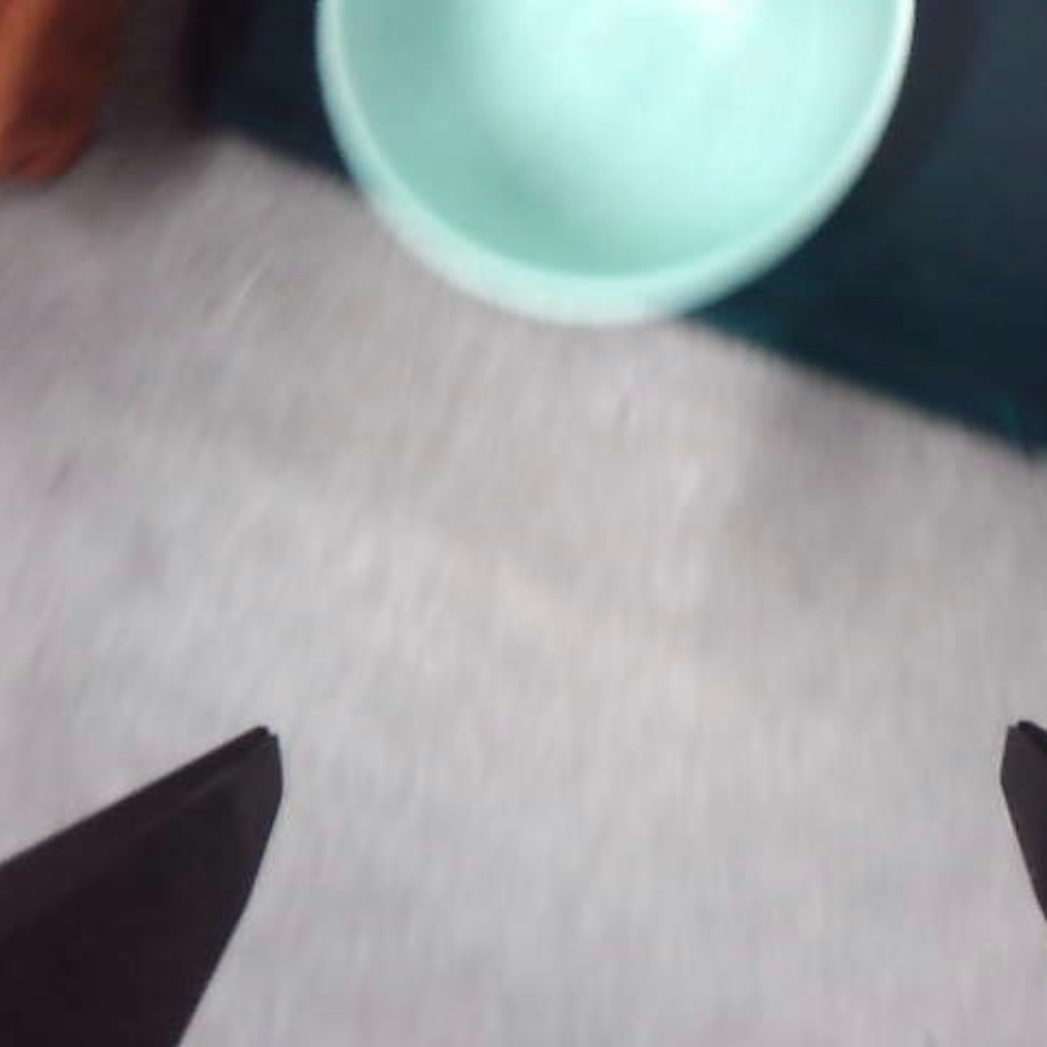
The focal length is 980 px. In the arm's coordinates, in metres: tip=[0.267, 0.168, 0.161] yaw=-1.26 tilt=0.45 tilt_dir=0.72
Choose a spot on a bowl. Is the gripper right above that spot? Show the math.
Bowl: at (596, 162)
Going straight down, the gripper lands at: (737, 656)
Gap right in the image ≈ -0.036 m
Gap up in the image ≈ 0.126 m
Image right, in the arm's axes = (cos(yaw), sin(yaw)) = (cos(-1.26), sin(-1.26)) = (0.306, -0.952)
Image up, in the arm's axes = (-sin(yaw), cos(yaw)) = (0.952, 0.306)
Move = gap right × image right + gap up × image up = -0.036 × (0.306, -0.952) + 0.126 × (0.952, 0.306) = (0.109, 0.073) m
Target = tip + move = (0.267, 0.168) + (0.109, 0.073) = (0.376, 0.241) m
Length of the move = √(0.109² + 0.073²) = 0.131 m
Lined up (within 0.02 m)? 0.131 ≥ 0.02, so no
